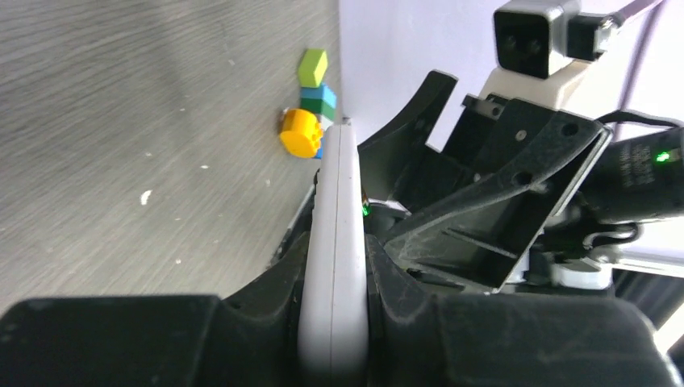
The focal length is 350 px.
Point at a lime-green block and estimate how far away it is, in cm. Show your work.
Location: (314, 60)
Endpoints: (305, 86), (320, 49)
Size in the image = √((320 - 305)² + (86 - 49)²) = 40 px
Real size ≈ 5.6 cm
Distance = focal length × real size / size in the image = 350 × 5.6 / 40 = 49.0 cm
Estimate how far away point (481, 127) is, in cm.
23.4
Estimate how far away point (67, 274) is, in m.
0.177
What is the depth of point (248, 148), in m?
0.347
